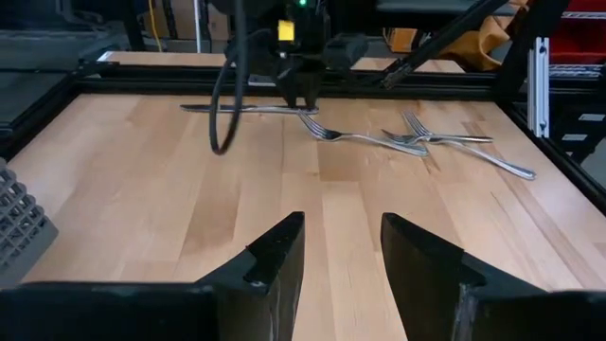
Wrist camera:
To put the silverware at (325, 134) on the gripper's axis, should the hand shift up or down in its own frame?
Down.

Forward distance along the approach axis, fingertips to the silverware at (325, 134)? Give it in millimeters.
336 millimeters.

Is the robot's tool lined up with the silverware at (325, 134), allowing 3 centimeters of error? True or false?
False.

